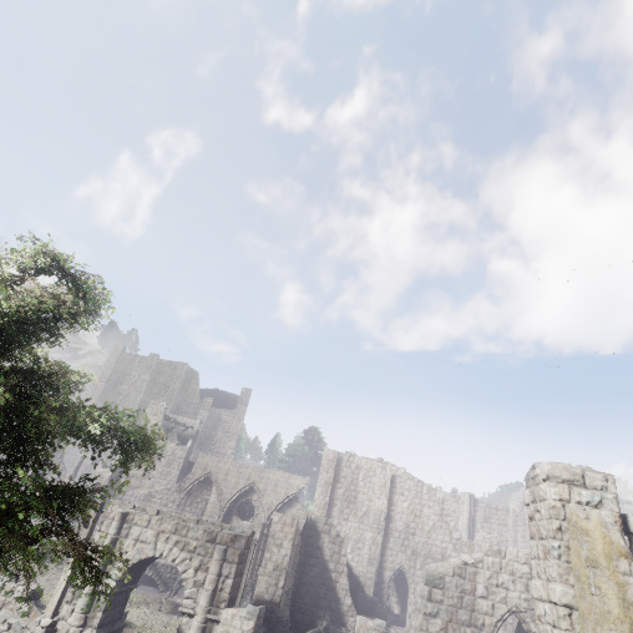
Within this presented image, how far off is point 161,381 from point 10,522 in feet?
185

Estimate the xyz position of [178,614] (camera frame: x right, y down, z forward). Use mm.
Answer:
(-7886, 17393, 23416)

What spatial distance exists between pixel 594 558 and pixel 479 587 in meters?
10.2

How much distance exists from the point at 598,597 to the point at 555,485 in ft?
6.75

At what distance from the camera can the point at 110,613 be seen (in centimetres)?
1609

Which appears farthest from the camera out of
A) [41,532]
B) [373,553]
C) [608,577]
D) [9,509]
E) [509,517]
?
[509,517]

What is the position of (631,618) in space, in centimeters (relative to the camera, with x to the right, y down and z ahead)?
(498, 482, 601)

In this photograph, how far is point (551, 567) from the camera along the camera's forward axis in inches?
295

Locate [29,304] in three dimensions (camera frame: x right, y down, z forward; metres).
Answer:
(-5.03, -0.16, 7.32)

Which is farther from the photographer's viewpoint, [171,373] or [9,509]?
[171,373]

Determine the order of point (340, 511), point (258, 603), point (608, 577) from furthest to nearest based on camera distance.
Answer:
1. point (340, 511)
2. point (258, 603)
3. point (608, 577)

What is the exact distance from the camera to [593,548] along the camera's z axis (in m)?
6.70

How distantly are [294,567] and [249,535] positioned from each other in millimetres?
4490

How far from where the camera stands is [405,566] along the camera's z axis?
3189cm

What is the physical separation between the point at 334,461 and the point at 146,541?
71.7 ft

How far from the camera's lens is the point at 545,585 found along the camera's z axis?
25.2 ft

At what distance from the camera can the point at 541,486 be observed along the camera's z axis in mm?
8373

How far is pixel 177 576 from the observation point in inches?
1048

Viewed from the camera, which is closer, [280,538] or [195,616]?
[195,616]

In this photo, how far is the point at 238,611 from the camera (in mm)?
15068

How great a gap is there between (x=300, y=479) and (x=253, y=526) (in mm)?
5452

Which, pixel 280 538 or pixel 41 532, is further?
pixel 280 538

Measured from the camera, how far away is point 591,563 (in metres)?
6.59
